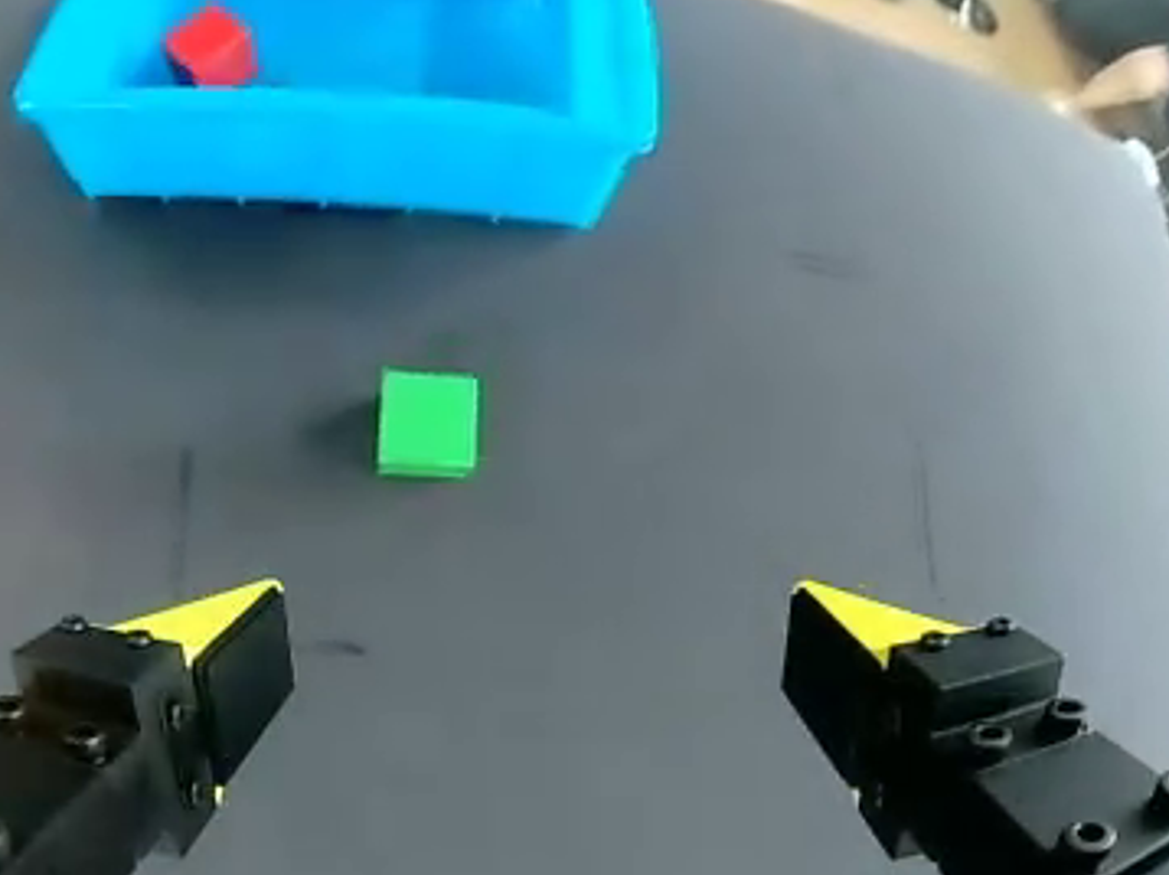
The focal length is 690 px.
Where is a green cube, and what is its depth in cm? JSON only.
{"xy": [426, 409], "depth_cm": 21.3}
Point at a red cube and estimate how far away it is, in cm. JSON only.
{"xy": [210, 50], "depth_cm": 23.6}
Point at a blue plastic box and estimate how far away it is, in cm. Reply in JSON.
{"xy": [442, 1], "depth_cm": 30.5}
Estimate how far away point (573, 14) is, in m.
0.316
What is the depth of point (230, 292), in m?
0.240
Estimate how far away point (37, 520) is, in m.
0.194
